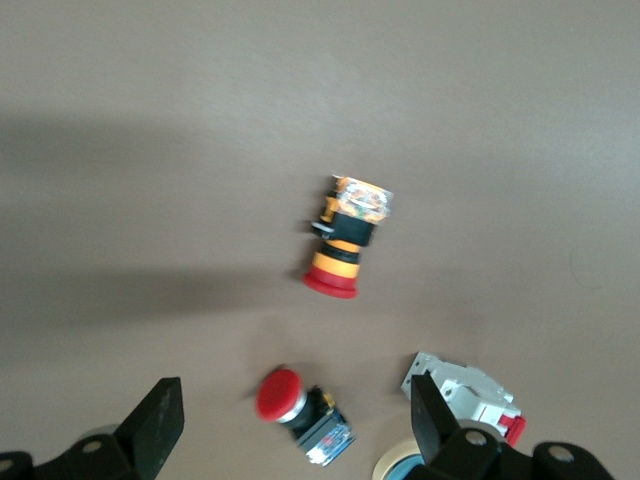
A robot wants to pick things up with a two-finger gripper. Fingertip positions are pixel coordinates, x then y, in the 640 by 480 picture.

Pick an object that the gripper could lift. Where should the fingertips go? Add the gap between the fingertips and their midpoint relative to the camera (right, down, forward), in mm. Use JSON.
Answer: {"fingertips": [[295, 221], [371, 242]], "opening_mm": 59, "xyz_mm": [9, -6, 265]}

